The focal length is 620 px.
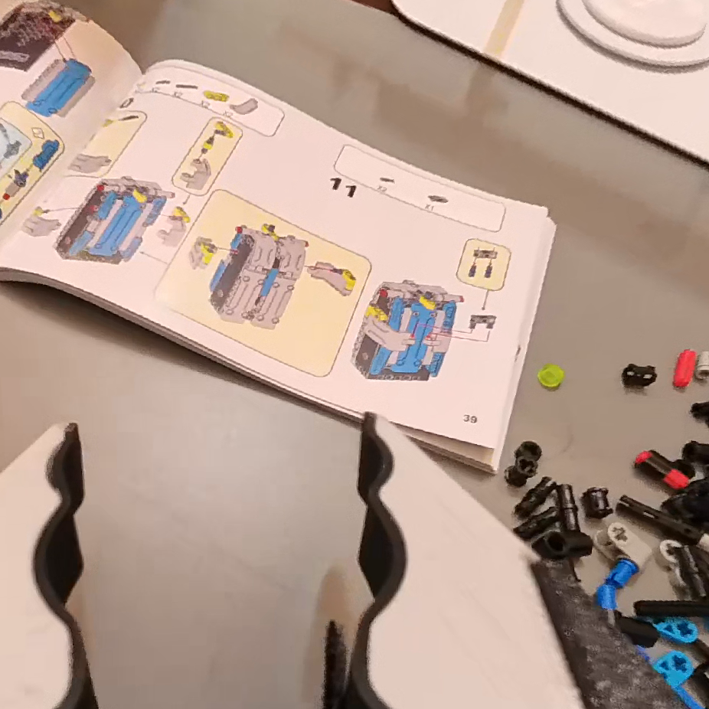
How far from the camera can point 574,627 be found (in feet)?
0.268

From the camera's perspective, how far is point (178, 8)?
32.5cm

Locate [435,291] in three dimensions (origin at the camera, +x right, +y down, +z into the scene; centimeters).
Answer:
(2.7, -2.0, 24.9)

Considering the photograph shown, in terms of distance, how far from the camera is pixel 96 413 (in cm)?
18.4

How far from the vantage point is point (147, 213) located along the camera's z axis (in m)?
0.224

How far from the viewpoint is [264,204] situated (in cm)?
24.7

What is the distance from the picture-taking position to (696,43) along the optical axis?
384mm

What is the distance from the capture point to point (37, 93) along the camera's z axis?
9.56 inches

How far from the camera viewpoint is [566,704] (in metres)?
0.069

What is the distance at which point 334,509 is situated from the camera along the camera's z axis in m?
0.187
